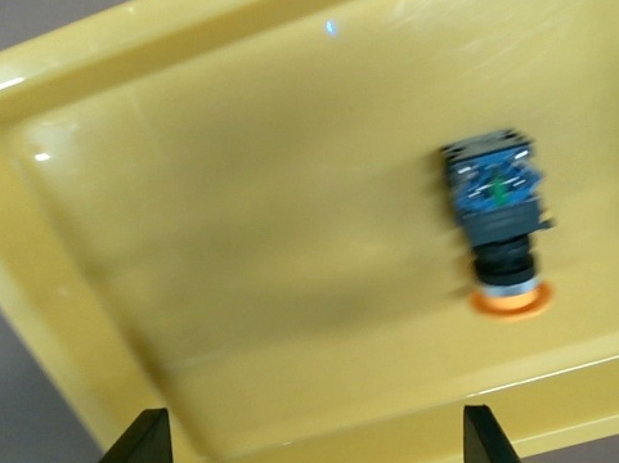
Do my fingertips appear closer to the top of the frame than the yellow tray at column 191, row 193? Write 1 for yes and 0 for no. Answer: 0
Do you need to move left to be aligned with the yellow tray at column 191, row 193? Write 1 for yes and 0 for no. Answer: 1
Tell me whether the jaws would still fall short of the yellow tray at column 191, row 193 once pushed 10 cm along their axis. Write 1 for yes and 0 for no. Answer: 0
